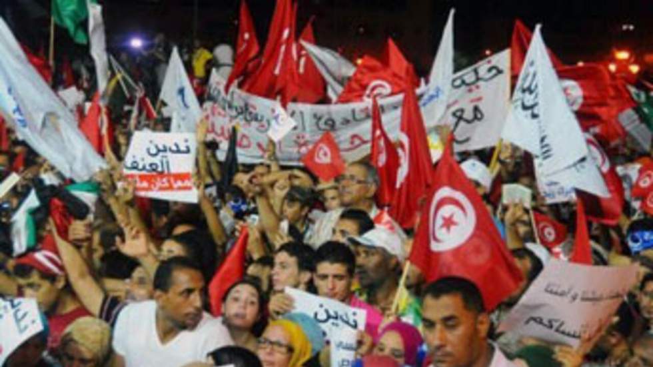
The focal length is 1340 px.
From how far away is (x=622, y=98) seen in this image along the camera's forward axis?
9750mm

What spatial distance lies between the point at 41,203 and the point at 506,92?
11.7 feet

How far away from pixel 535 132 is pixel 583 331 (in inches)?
118

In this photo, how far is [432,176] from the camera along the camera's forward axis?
7.48 meters

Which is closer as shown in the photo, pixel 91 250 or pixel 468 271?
pixel 468 271

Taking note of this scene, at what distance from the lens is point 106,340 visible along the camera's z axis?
5.20 meters

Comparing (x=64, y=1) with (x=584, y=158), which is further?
(x=64, y=1)

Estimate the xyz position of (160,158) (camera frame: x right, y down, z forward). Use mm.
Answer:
(-975, -145, 7859)

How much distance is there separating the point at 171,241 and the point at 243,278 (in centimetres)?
48

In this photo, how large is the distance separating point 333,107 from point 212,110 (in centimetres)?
108

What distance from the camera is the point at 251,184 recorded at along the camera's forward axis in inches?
339

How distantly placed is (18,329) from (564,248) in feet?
12.0

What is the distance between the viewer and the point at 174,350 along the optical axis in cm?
532

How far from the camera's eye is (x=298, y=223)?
26.1ft

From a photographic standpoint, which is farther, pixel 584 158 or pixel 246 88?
pixel 246 88

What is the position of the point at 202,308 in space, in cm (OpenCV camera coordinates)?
(-51, 51, 550)

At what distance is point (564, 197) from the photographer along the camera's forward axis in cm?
804

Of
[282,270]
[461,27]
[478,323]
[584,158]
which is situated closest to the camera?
[478,323]

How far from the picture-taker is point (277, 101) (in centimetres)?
1055

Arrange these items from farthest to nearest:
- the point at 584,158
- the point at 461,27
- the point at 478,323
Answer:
the point at 461,27 > the point at 584,158 > the point at 478,323

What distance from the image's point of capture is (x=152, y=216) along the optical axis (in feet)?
27.4

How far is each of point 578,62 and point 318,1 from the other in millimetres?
6852

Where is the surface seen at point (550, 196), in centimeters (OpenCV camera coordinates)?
(136, 8, 814)
